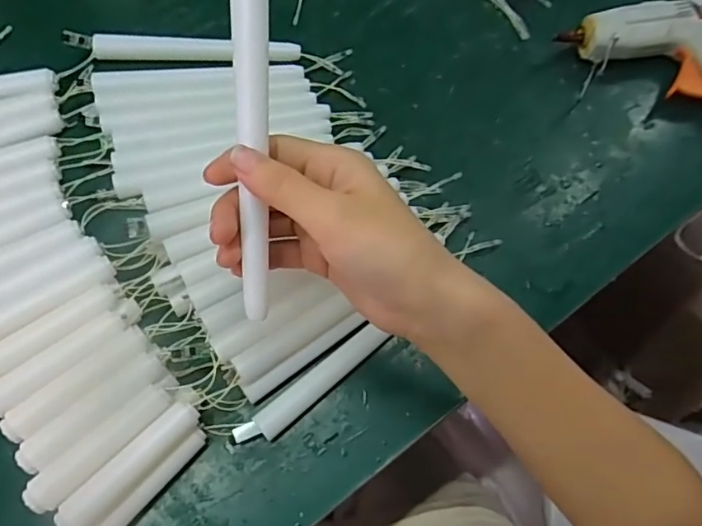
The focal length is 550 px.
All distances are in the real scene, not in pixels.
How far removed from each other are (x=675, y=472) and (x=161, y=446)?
0.264 metres

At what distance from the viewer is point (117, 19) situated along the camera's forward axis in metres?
0.443

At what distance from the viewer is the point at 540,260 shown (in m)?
0.365

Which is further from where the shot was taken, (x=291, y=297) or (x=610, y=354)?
(x=610, y=354)

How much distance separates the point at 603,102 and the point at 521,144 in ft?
0.220

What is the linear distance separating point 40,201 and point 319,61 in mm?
219

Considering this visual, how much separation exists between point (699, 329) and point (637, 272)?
0.467ft

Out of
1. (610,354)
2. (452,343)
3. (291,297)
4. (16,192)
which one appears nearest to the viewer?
(452,343)

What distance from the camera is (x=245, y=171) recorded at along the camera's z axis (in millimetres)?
241

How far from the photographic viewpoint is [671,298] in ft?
3.026

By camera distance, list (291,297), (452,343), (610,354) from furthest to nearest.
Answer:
(610,354) > (291,297) > (452,343)

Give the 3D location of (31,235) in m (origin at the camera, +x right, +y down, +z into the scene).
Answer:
(-0.208, -0.018, 0.346)

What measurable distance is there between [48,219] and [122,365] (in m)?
0.122

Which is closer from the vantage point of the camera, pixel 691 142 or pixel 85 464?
pixel 85 464

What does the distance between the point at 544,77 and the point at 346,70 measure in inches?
5.59

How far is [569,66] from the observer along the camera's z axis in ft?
1.402

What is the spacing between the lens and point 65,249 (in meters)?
0.340

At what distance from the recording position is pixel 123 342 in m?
0.305

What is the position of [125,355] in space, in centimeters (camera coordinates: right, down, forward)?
(-12.9, 5.3, 30.2)

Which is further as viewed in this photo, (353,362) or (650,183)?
(650,183)

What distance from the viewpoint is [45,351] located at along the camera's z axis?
0.300 m

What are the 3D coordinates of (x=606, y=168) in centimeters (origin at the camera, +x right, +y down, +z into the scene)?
(17.0, -6.2, 39.6)

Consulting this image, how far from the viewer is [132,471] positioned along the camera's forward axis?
278 mm
